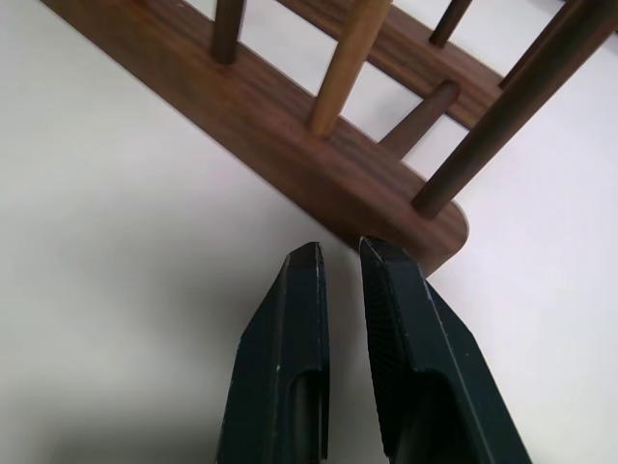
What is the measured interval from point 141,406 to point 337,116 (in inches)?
3.34

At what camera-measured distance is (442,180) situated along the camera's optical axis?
9.4cm

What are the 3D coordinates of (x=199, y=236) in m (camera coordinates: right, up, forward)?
(-0.029, -0.001, 0.106)

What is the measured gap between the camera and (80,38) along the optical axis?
0.140 meters

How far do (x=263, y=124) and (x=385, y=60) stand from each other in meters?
0.103

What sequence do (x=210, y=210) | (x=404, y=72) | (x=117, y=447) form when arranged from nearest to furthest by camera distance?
(x=117, y=447) < (x=210, y=210) < (x=404, y=72)

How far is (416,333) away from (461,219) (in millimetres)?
54

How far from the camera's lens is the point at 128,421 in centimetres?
7.8

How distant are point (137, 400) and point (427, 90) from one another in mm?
170

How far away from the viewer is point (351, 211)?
0.106m

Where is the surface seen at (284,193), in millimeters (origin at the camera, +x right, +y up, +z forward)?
(-6, 12, 120)

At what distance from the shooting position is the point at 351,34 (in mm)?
85

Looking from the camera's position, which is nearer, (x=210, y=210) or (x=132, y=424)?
(x=132, y=424)

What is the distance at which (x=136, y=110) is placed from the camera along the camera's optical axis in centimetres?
12.8

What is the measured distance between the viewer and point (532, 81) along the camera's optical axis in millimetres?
71

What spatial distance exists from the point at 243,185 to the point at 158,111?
0.042 meters

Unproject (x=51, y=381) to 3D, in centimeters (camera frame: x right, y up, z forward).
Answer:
(-5.2, -3.1, 7.8)

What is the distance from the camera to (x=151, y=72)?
12.4 centimetres

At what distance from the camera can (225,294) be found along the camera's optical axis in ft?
0.320

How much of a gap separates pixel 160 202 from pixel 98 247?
2.1 centimetres

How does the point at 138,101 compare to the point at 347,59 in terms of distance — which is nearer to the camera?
the point at 347,59

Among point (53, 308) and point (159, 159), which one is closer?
point (53, 308)

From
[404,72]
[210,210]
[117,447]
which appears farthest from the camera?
[404,72]
